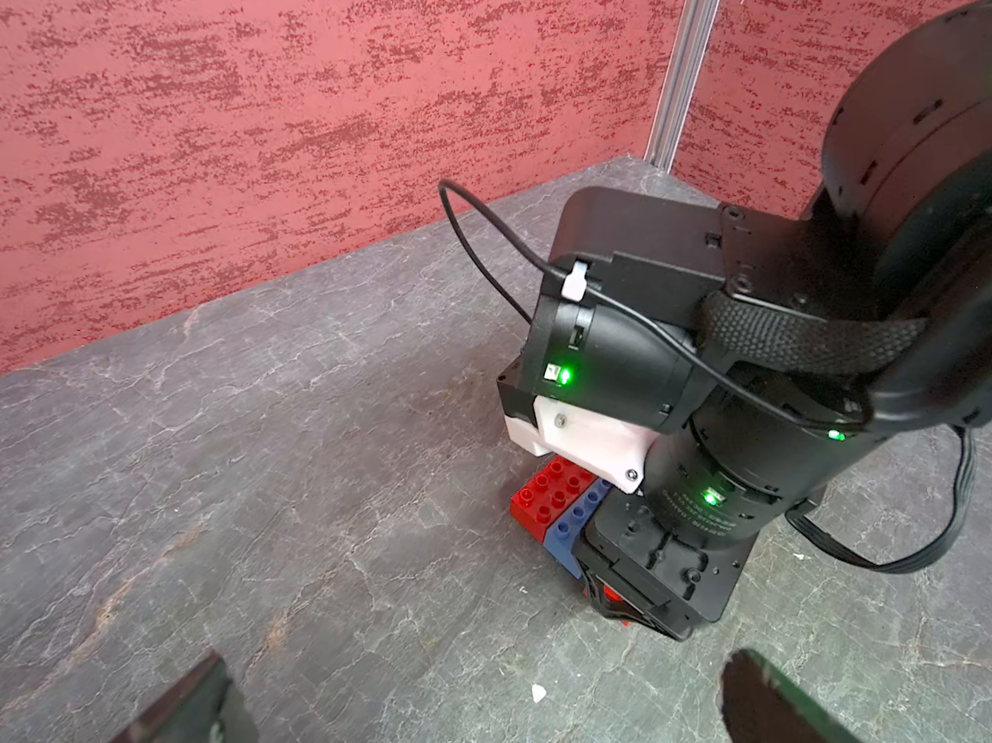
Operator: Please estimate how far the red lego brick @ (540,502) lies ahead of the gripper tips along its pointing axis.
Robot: About 8.4 inches.
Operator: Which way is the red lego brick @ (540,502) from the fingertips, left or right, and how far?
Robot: Right: 1.7 inches.
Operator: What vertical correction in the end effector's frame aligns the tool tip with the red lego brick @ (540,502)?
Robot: Down: 5.1 inches.
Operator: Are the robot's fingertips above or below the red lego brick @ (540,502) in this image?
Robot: Below.
